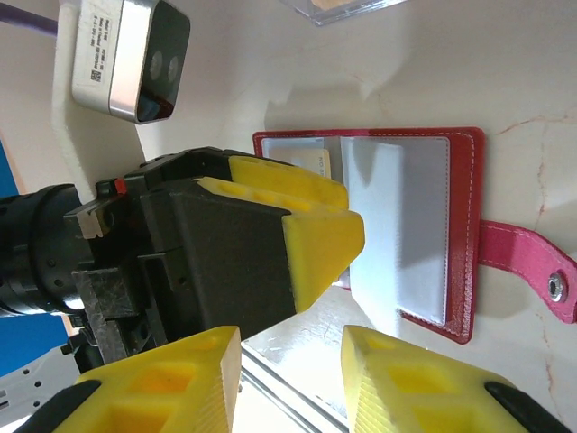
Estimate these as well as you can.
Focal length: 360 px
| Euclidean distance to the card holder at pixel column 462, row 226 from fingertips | 101 mm. |
